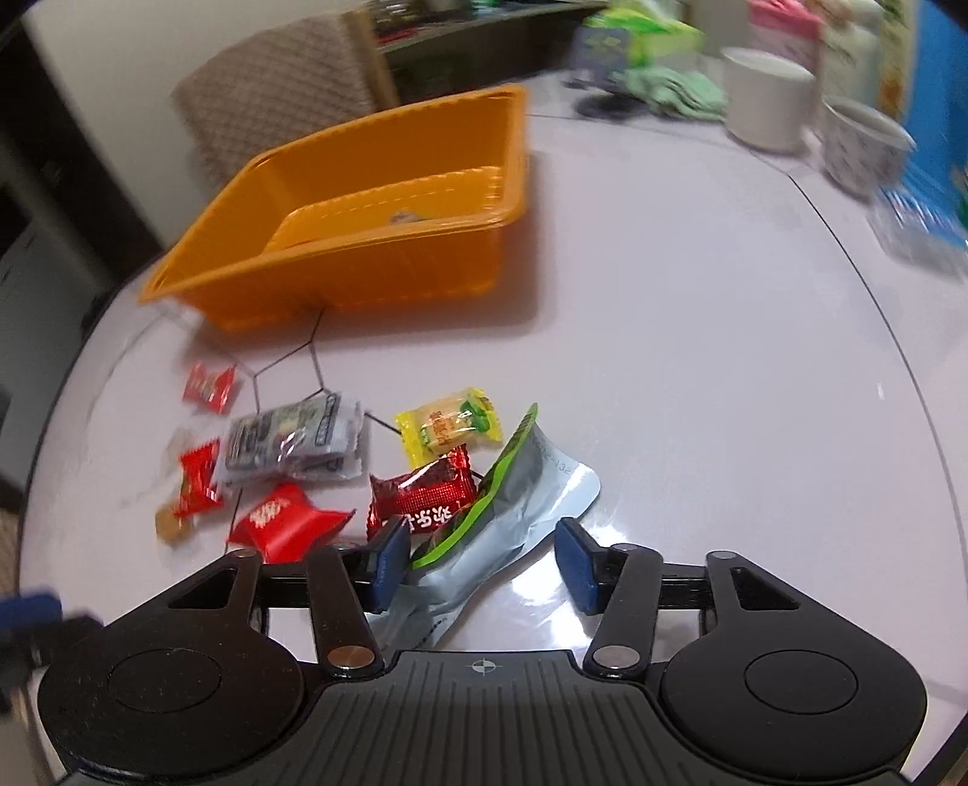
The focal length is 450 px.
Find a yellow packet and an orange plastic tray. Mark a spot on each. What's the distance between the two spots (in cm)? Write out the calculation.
Yellow packet: pixel (458, 418), depth: about 20.3 cm
Orange plastic tray: pixel (314, 225), depth: about 36.3 cm
Offset in the image plane: about 22.5 cm
Depth offset = 36.3 - 20.3 = 16.0 cm
Straight-line distance = sqrt(offset in the image plane^2 + depth offset^2) = sqrt(22.5^2 + 16.0^2) = 27.6 cm
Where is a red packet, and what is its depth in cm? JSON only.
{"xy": [206, 389], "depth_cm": 25.6}
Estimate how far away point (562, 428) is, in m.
0.205
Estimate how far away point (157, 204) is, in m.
0.988
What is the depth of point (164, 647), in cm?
4.9
